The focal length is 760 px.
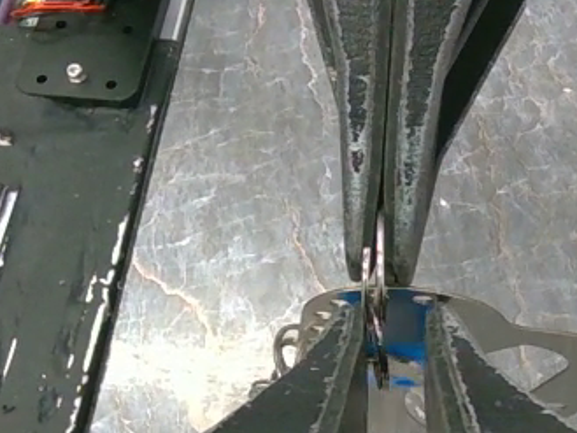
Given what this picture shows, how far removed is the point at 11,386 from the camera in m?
0.383

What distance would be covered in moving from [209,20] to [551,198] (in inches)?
9.17

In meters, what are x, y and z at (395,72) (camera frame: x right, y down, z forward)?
(0.018, -0.024, 0.127)

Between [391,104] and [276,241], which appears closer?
[391,104]

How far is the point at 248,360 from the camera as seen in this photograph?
37.7cm

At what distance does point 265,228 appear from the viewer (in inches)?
16.07

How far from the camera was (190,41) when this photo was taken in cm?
47.1

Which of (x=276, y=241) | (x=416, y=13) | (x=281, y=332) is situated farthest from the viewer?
(x=276, y=241)

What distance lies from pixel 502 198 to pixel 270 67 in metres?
0.158

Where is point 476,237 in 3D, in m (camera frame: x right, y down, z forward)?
(0.100, 0.011, 0.393)

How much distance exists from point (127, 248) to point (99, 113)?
0.087 metres

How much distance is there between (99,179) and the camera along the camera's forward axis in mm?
430

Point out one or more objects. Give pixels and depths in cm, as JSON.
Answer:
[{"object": "blue tag", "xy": [407, 321], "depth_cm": 14.4}]

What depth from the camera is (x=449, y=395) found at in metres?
0.096

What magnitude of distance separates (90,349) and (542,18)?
0.322 metres

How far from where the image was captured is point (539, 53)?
44.3 centimetres

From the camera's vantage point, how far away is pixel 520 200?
1.311ft

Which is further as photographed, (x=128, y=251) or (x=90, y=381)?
(x=128, y=251)
